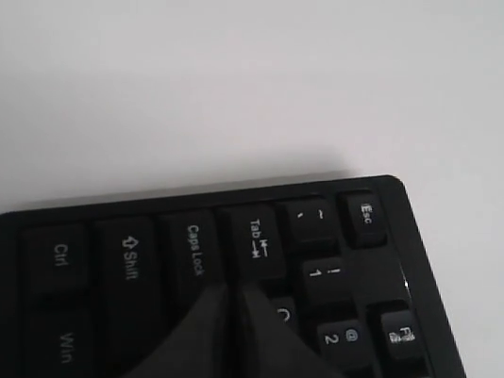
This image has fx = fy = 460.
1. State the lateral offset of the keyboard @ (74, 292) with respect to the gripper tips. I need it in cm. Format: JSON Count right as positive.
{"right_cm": -4.3}
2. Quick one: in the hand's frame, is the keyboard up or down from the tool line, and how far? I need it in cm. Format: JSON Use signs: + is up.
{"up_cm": 0.8}
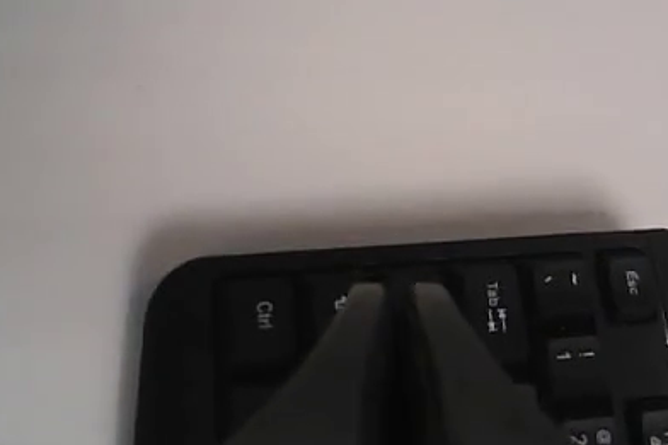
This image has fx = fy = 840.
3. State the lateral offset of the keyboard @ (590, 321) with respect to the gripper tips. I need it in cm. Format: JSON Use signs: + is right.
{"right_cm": 5.0}
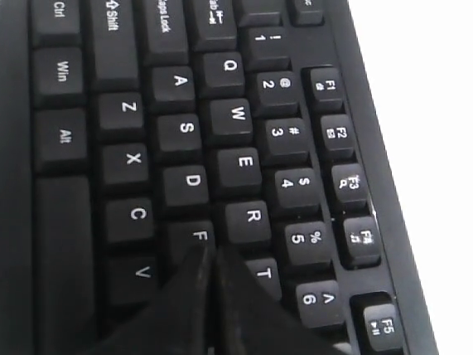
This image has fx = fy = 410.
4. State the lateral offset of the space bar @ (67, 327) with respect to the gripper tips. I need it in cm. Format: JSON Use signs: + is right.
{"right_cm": -4.2}
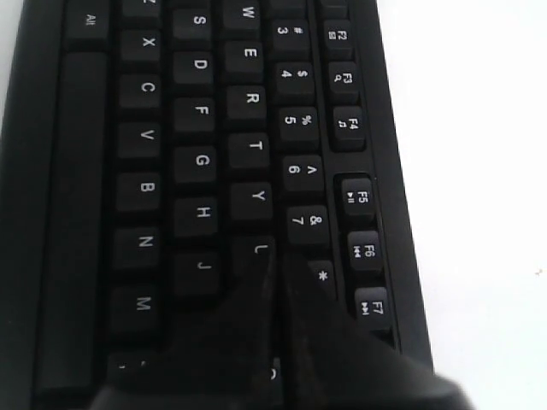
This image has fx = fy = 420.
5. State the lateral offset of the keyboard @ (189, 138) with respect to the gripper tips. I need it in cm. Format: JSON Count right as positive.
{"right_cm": -3.1}
